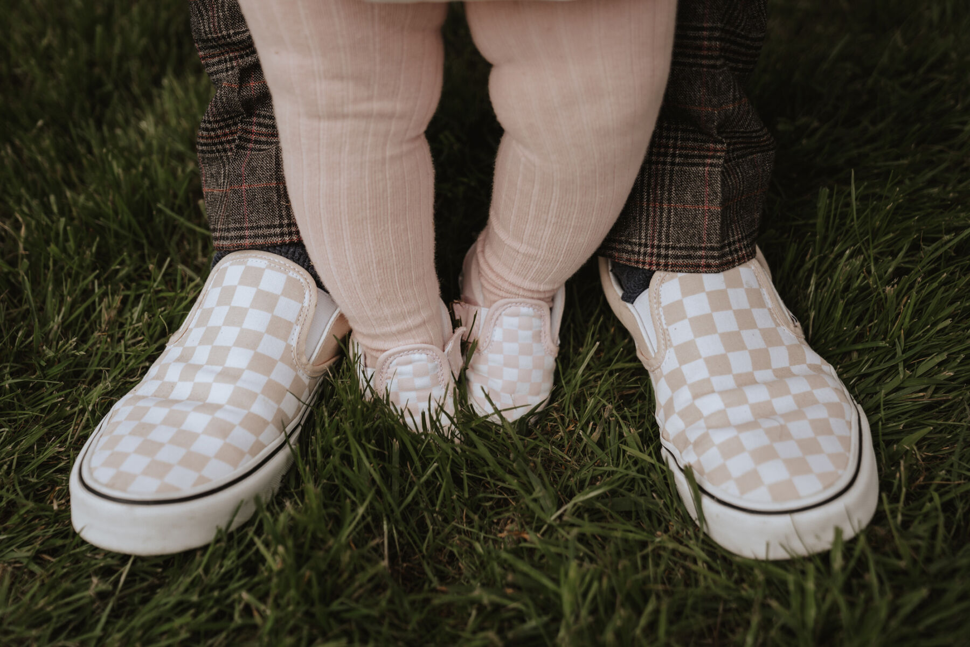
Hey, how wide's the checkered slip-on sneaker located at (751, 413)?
~4.2 inches.

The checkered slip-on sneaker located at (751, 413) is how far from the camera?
~19.5 inches.

